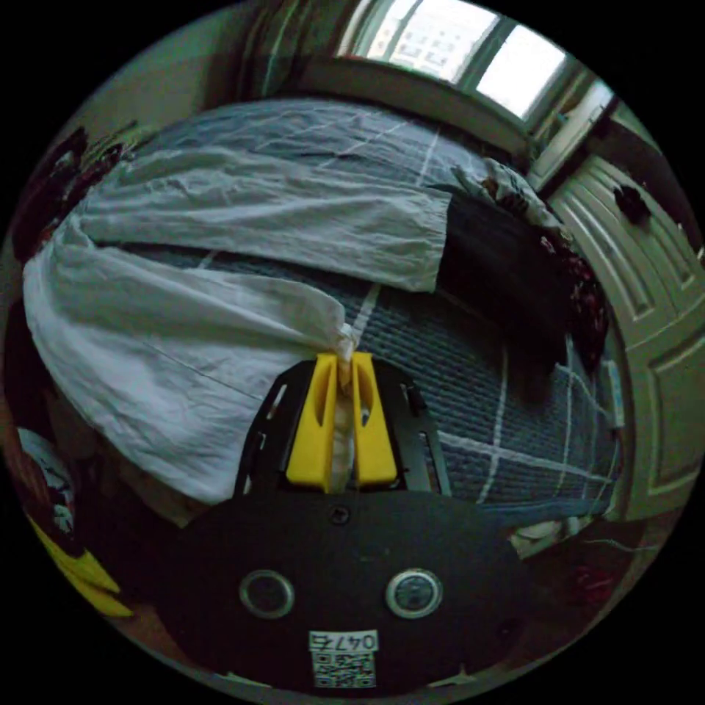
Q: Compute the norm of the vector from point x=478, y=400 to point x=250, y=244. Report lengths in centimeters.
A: 41.2
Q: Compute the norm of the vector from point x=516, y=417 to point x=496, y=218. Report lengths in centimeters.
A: 41.1
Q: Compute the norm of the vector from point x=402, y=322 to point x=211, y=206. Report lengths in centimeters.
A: 41.9
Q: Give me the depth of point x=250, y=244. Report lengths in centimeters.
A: 26.6
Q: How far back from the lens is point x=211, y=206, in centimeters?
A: 27.7
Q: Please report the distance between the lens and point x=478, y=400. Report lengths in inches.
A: 10.3
